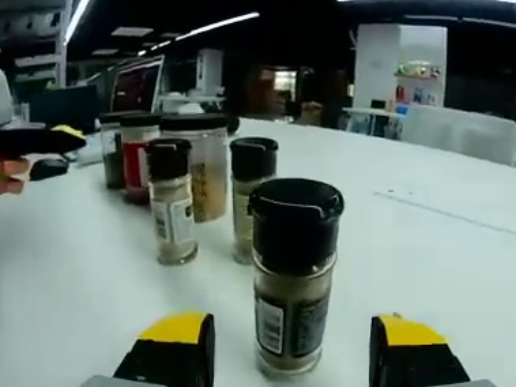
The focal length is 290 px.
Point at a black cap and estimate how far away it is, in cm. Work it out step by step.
Position in the image: (294, 211)
Edges: (253, 227), (336, 227)
Size in pixels = 336 - 253 = 83 px
Actual size: about 3.4 cm
Depth = focal length * actual size / size in pixels = 290 * 3.4 / 83 = 11.9 cm
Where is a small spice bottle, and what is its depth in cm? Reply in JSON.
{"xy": [168, 154], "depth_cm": 21.4}
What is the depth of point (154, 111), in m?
0.712
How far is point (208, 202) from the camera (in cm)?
32.9
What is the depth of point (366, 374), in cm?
14.1
